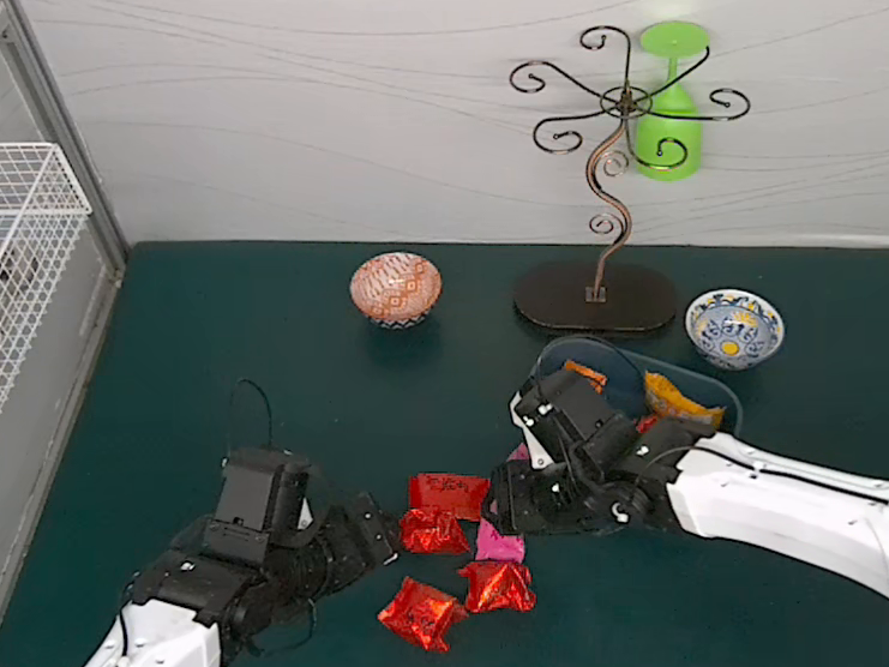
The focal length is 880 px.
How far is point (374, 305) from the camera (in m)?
1.168
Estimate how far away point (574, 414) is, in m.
0.696
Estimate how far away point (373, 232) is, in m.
1.263
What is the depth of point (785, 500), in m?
0.568
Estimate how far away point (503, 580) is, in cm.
89.1
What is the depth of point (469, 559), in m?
0.935
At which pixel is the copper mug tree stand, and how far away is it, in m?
(594, 296), 1.171 m
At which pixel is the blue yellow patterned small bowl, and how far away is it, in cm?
(742, 329), 113.5 cm
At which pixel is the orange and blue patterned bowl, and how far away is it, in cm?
(395, 288), 117.7 cm
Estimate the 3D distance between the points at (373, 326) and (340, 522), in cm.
39.9
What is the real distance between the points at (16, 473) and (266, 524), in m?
0.552
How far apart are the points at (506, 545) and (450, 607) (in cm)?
9.2
